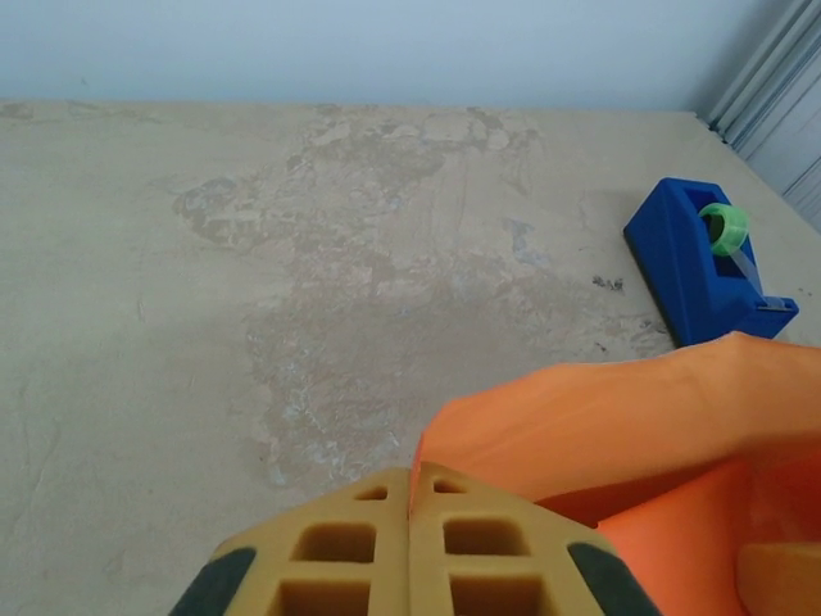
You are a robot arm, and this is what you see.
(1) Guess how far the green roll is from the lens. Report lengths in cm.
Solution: 39.1
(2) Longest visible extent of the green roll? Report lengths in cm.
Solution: 4.1
